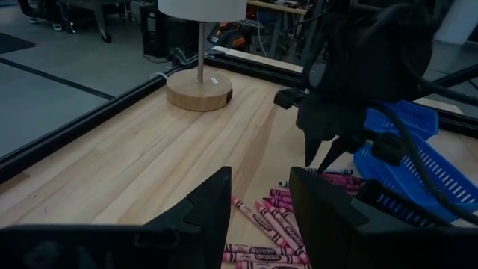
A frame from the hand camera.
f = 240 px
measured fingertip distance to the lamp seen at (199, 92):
0.401 m
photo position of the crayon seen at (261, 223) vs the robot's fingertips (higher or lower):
lower
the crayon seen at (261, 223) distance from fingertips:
0.203 m
